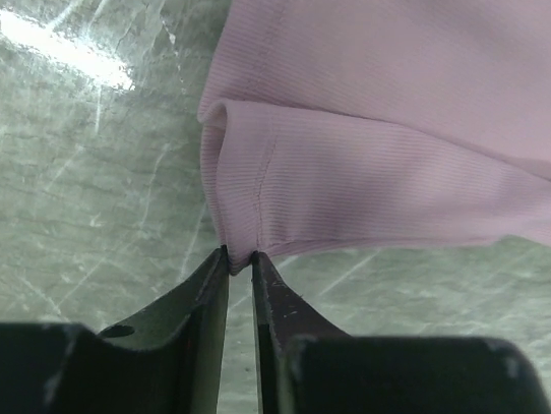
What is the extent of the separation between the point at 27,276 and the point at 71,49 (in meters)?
0.10

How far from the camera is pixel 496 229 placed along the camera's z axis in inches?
7.63

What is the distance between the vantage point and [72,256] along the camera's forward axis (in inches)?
6.57

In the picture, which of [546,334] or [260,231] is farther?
[546,334]

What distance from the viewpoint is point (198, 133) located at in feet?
0.48

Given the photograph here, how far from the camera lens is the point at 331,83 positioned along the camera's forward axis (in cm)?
14.6

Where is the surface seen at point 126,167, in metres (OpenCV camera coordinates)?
(-0.057, -0.015, 0.150)

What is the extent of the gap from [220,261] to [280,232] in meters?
0.05

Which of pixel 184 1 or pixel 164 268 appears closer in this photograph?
pixel 184 1

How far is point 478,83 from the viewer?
15.6 centimetres

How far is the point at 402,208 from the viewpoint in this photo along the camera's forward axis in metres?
0.18

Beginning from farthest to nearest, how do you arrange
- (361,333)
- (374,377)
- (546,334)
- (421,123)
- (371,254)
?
(546,334) > (361,333) > (371,254) > (421,123) > (374,377)

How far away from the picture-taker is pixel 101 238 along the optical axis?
0.17 m

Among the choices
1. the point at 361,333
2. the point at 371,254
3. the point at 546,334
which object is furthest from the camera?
the point at 546,334

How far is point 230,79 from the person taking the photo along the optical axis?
0.451 ft

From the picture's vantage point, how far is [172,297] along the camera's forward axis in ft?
0.31

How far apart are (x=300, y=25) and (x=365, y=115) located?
0.04 metres

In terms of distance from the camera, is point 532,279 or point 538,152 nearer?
point 538,152

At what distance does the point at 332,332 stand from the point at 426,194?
118 mm

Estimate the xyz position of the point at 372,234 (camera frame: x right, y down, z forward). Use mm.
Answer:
(44, 13, 185)

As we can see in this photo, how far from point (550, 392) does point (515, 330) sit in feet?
0.33

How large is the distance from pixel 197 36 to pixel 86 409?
0.395ft

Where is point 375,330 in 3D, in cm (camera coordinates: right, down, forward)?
(5.7, 7.1, 23.0)
